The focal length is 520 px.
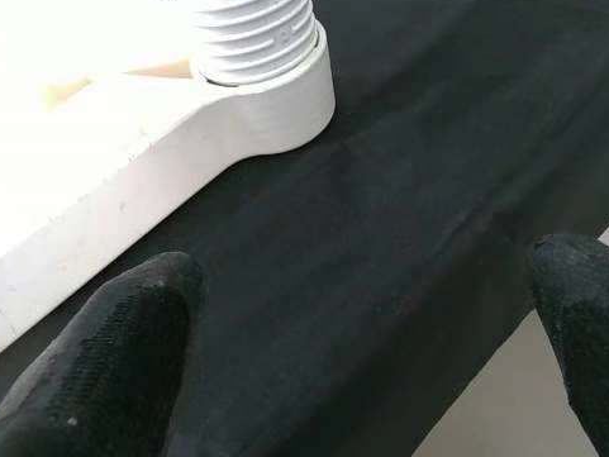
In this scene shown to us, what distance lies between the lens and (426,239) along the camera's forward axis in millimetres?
182

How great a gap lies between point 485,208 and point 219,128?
0.107 meters

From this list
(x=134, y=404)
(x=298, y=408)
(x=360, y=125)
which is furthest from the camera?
(x=360, y=125)

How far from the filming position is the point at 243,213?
0.203 m

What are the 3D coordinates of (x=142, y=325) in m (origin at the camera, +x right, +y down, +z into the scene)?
(-0.023, 0.014, 0.075)

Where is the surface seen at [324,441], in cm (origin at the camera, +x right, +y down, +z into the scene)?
(0.7, 6.7, 16.4)

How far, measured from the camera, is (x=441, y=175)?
198 mm

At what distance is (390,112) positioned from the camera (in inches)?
8.86

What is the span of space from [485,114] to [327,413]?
0.138 m

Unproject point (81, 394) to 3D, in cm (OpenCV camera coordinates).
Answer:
(-2.6, 2.0, 6.3)

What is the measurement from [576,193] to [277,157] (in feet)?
0.416

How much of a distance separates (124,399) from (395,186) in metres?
0.148

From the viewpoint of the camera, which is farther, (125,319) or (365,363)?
(365,363)

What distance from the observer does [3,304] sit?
0.171 metres

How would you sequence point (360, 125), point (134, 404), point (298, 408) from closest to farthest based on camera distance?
point (134, 404) < point (298, 408) < point (360, 125)

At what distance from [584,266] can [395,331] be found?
0.312ft

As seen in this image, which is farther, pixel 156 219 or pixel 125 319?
pixel 156 219

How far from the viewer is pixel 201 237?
0.200 metres

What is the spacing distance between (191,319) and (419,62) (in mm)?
196

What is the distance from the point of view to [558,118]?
0.207 meters

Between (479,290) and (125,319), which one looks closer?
(125,319)

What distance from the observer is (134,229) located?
7.66 inches

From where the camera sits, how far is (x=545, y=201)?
197mm
